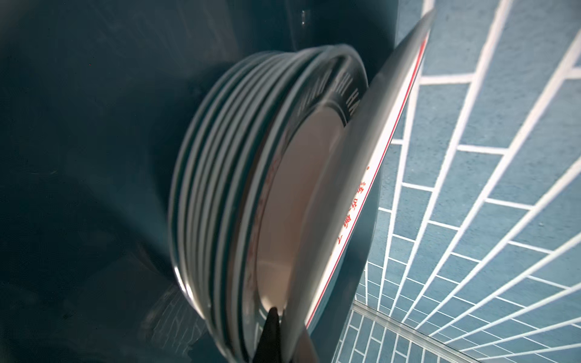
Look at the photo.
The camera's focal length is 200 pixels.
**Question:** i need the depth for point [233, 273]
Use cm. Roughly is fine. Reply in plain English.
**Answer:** Roughly 6 cm.

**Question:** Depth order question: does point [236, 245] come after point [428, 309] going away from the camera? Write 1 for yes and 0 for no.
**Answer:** 0

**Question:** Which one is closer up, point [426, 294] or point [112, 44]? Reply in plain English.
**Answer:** It looks like point [112, 44] is nearer.

